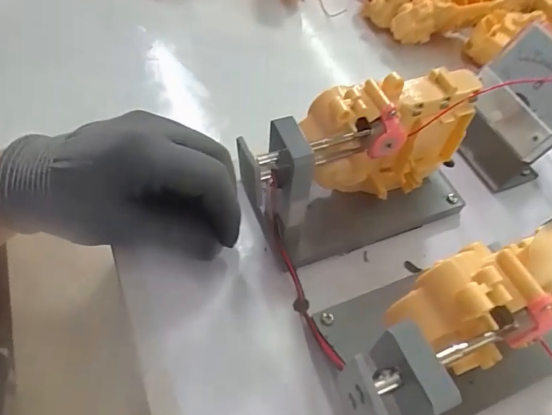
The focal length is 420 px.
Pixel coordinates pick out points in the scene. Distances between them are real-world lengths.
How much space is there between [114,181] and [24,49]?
698mm

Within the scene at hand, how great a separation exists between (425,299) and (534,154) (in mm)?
147

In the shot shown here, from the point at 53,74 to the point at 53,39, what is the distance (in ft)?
0.292

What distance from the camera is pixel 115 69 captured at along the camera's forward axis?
67.7 centimetres

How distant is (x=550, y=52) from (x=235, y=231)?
0.674ft

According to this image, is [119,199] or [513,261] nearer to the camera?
[513,261]

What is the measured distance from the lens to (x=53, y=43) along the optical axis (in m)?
0.685

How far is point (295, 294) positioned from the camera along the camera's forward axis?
22.9 cm

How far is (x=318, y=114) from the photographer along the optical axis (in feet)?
0.662

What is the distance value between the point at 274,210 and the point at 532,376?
0.151m

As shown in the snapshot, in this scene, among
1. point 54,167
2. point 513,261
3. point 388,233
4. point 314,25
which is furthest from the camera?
point 314,25

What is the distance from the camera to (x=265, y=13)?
1.656 feet

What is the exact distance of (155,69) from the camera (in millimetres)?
638

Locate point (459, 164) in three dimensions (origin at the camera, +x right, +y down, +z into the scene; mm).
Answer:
(124, -29, 286)

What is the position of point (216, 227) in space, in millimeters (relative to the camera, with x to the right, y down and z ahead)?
(-30, 10, 218)

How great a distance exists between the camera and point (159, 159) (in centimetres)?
20.4

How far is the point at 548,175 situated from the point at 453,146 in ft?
0.331

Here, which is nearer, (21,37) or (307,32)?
(307,32)

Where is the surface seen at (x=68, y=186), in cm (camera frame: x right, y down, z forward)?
(-10.2, -1.0, 20.8)

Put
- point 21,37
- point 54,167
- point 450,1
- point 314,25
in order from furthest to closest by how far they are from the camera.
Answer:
point 21,37, point 314,25, point 450,1, point 54,167

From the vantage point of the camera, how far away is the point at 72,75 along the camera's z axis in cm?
73.0

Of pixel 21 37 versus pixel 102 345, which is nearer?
pixel 102 345

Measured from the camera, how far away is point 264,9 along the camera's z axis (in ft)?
1.645
